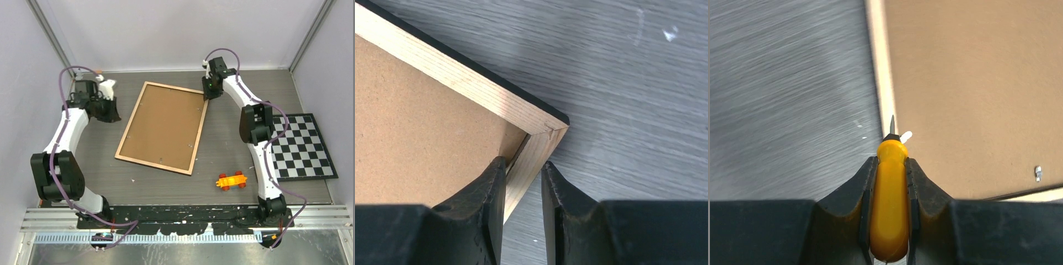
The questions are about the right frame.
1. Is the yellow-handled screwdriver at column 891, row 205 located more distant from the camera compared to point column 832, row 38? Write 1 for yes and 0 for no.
0
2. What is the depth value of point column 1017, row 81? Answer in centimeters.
28.4 centimeters
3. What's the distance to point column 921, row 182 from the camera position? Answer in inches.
3.9 inches
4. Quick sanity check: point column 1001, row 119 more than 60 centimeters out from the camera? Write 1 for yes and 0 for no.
0
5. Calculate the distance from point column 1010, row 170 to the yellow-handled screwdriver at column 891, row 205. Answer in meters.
0.260 meters
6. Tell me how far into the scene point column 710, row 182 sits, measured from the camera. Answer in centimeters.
26.4 centimeters
